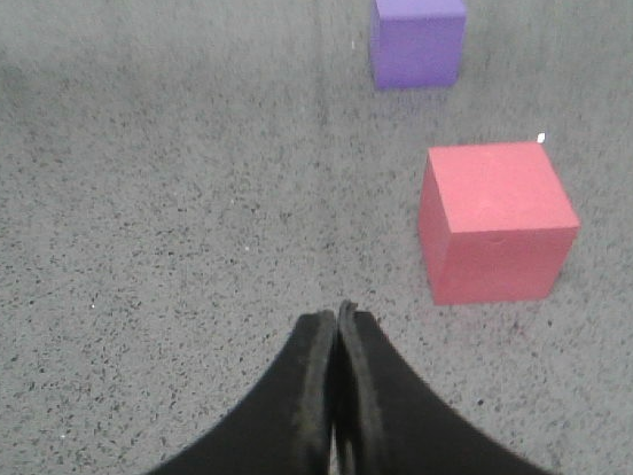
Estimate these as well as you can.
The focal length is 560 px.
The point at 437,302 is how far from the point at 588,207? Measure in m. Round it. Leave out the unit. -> 0.13
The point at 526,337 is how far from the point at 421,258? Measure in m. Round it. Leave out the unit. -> 0.07
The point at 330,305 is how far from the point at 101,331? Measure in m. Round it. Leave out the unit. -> 0.12
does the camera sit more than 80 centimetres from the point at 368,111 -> No.
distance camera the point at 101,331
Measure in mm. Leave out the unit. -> 295
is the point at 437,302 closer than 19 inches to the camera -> Yes.
